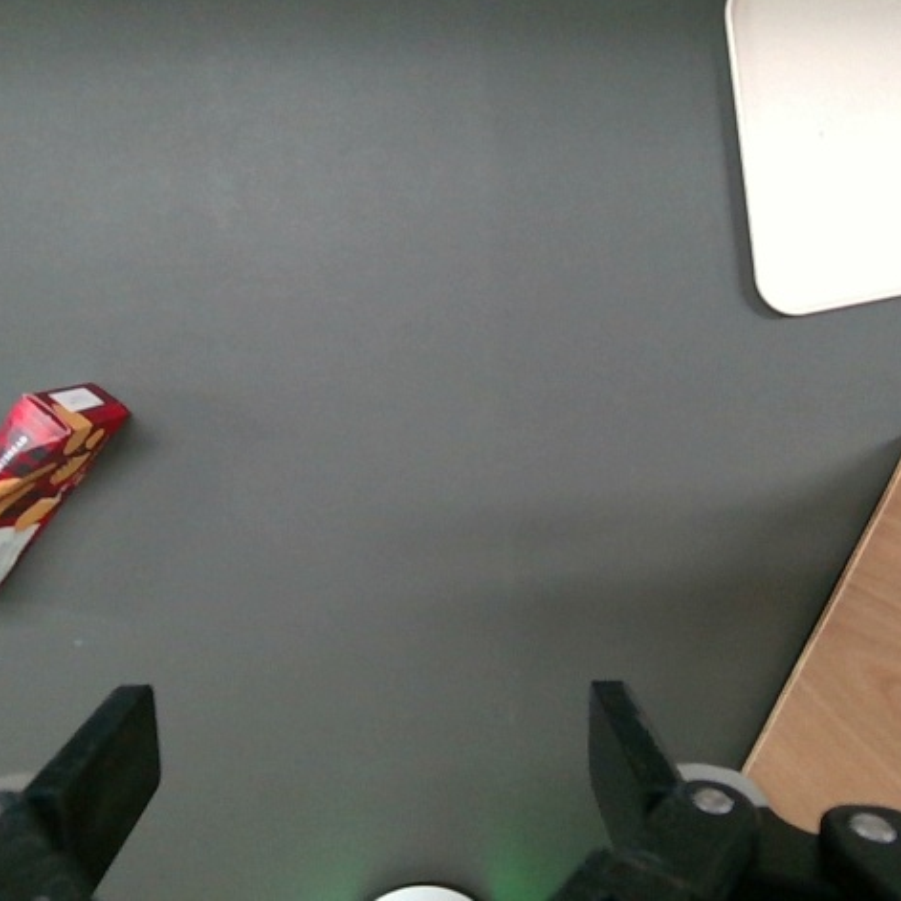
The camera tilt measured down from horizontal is 79°.
